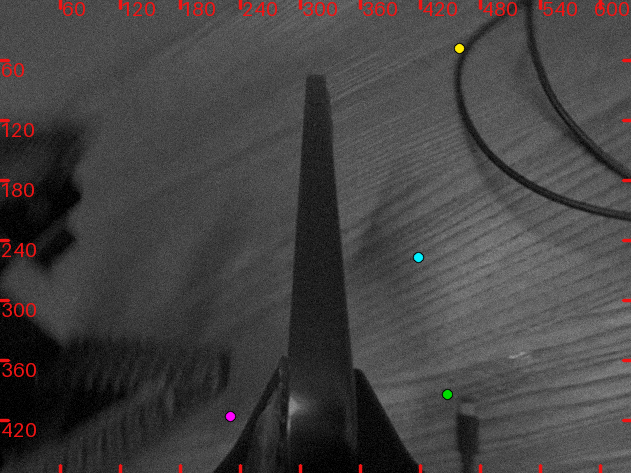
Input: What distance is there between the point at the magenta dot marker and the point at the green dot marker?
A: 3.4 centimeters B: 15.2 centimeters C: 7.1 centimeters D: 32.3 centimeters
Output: B
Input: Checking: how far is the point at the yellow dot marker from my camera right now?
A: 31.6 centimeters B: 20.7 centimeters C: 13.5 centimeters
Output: A
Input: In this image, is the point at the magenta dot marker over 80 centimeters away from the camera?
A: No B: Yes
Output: A
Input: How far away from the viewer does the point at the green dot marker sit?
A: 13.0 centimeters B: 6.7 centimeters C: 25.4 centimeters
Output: C
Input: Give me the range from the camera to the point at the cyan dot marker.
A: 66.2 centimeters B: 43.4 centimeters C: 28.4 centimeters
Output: C
